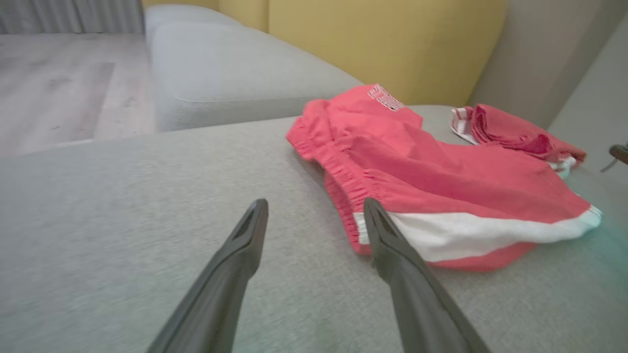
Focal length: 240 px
When the point at (457, 132) and the yellow backrest located at (382, 43) are compared by camera distance, the farther is the yellow backrest located at (382, 43).
When the point at (200, 248) and the point at (345, 85) are compared by camera distance, the farther is the point at (345, 85).
When the point at (489, 163) and the point at (459, 184) are compared by camera distance, the farther is the point at (489, 163).
When the point at (411, 261) and the point at (564, 217) are compared by camera distance, the farther is the point at (564, 217).
The Euclidean distance from the point at (411, 261) to the yellow backrest located at (382, 43) measures 78.0 cm.
Going straight from the point at (345, 85) to the point at (459, 184) covers 53.7 cm.
The vector from the point at (489, 163) to the point at (200, 248) has a length of 31.3 cm.
